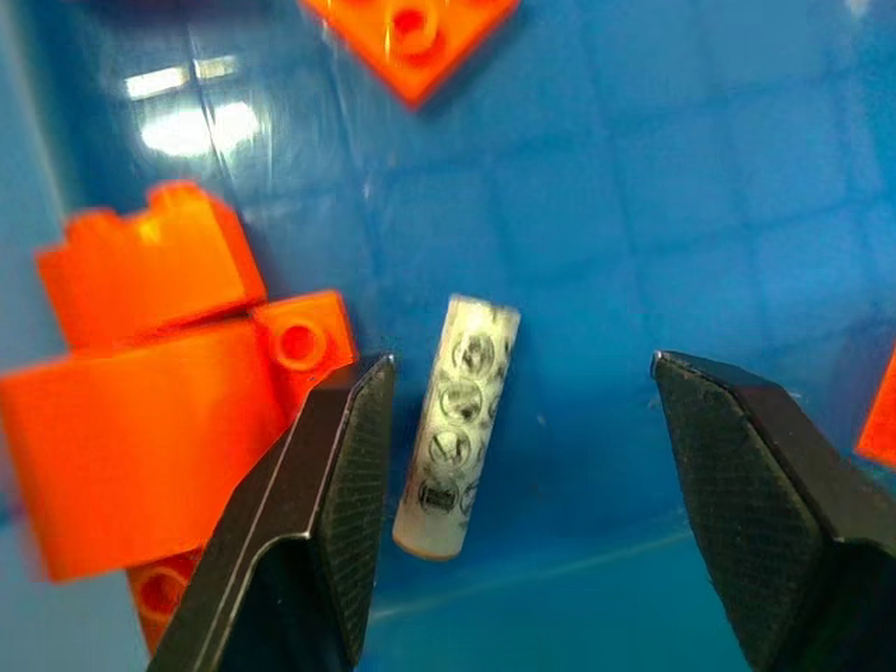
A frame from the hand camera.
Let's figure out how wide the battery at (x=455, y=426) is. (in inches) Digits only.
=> 0.6
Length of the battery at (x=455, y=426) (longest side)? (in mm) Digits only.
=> 52
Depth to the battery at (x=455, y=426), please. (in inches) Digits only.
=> 4.3
